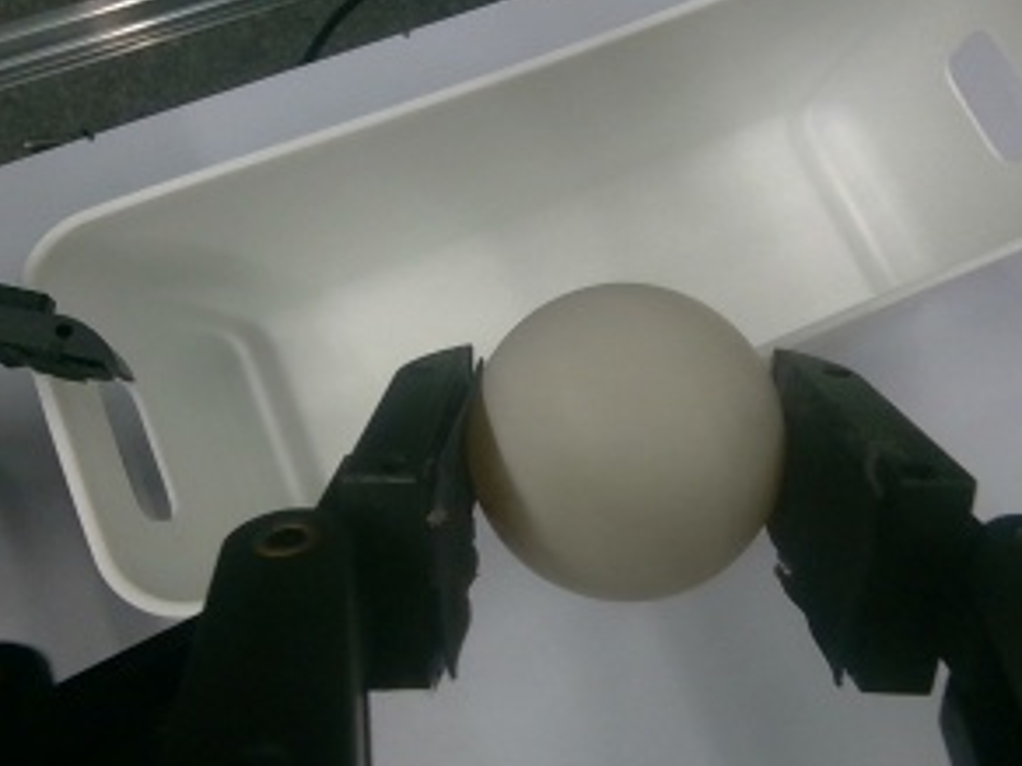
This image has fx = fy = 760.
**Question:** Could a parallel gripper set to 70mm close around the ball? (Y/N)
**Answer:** Y

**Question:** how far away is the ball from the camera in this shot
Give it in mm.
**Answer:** roughly 91mm

